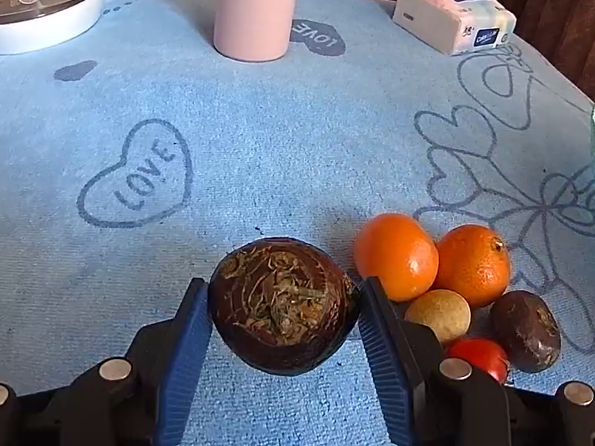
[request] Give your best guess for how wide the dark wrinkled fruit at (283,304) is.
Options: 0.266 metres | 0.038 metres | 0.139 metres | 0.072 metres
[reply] 0.038 metres
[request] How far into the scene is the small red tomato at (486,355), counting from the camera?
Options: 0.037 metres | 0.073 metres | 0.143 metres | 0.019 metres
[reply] 0.143 metres
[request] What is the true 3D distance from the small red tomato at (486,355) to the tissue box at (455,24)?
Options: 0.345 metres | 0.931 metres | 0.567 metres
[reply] 0.345 metres
